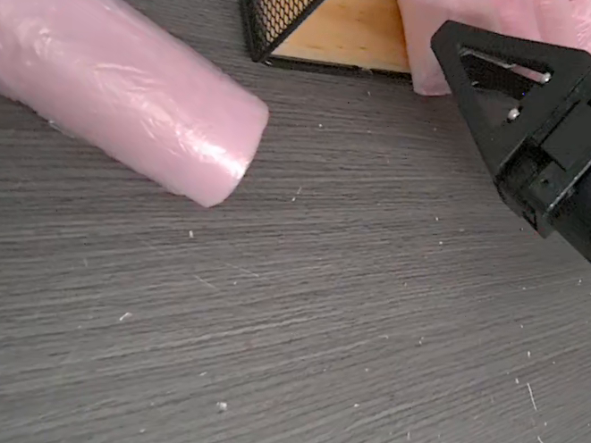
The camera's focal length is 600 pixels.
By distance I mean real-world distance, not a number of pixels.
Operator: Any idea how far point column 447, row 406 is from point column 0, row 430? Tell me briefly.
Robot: My estimate is 21.1 cm.
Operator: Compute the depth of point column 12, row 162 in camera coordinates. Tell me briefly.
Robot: Roughly 25.4 cm.
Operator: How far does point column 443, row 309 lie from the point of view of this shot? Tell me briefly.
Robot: Around 34.8 cm.
